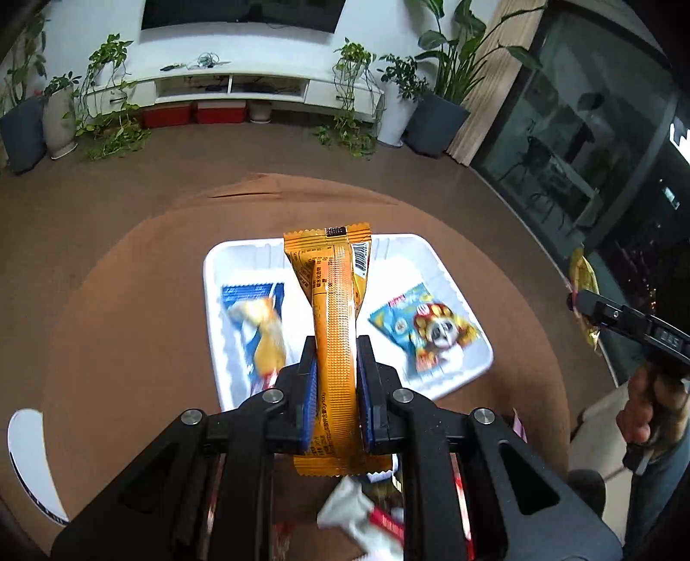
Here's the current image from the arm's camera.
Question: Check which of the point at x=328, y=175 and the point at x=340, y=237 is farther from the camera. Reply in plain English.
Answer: The point at x=328, y=175 is deeper.

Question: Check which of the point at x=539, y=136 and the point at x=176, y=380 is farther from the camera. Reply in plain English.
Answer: The point at x=539, y=136 is deeper.

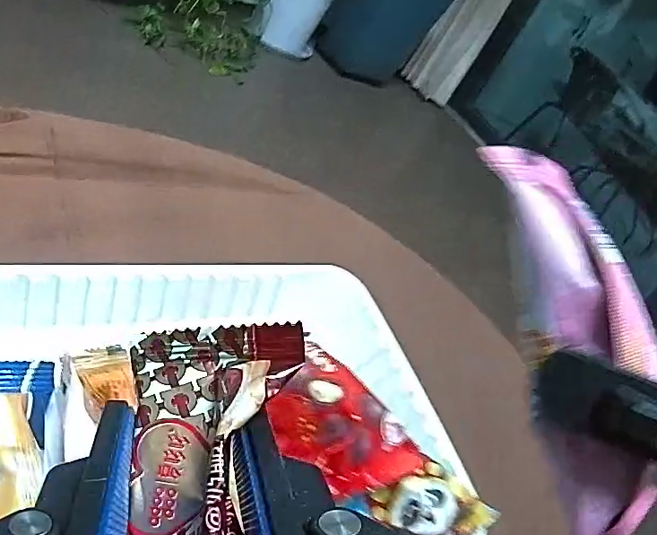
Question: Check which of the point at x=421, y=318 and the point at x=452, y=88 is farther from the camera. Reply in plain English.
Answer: The point at x=452, y=88 is deeper.

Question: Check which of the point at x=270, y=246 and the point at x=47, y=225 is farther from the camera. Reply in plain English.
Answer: The point at x=270, y=246 is deeper.

